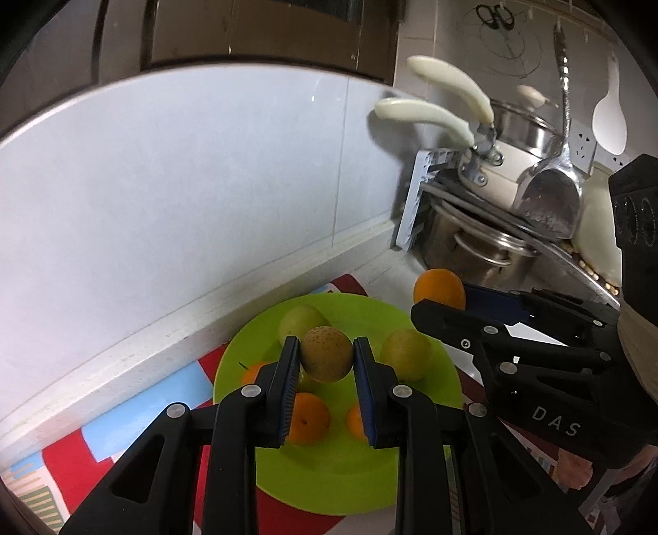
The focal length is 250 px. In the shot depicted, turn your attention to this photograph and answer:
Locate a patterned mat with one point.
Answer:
[61, 464]

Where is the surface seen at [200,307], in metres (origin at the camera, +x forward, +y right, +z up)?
(0.210, -0.115, -0.026)

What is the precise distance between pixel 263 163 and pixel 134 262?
0.128 metres

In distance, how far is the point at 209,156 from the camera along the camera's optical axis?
0.491 ft

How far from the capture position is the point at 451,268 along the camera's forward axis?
0.320m

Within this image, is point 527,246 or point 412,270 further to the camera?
point 412,270

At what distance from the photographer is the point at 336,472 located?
5.96 inches

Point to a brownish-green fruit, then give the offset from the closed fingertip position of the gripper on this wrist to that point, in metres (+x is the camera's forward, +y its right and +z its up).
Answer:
[327, 353], offset (-0.025, 0.001, 0.003)

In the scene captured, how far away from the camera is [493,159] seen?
0.242 metres

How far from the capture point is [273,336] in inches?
9.40

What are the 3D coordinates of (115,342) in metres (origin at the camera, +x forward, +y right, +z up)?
(0.155, -0.180, -0.054)

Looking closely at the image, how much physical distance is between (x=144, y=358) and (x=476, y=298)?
260mm

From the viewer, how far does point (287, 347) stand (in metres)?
0.107

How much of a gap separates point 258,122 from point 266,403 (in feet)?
0.605

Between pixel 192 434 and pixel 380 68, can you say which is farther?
pixel 380 68

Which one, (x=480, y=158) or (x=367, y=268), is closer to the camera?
(x=480, y=158)

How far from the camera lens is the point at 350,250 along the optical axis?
1.056 feet

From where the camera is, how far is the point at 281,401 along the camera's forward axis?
2.98 inches

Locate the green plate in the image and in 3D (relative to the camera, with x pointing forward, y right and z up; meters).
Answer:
(329, 485), at (0.139, 0.002, -0.151)

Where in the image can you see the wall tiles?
(205,185)

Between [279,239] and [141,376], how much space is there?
0.191 m
